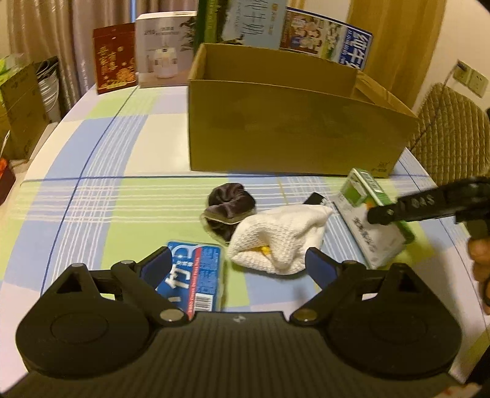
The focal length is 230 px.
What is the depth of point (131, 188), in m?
0.273
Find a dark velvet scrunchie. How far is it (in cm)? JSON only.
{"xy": [230, 205], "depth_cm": 22.6}
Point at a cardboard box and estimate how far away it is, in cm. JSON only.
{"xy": [291, 122], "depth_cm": 25.6}
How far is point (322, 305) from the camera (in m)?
0.065
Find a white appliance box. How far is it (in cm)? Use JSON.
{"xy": [165, 64], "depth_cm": 45.2}
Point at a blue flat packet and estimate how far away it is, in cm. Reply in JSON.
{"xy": [193, 275], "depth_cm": 17.5}
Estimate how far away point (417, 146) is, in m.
0.730
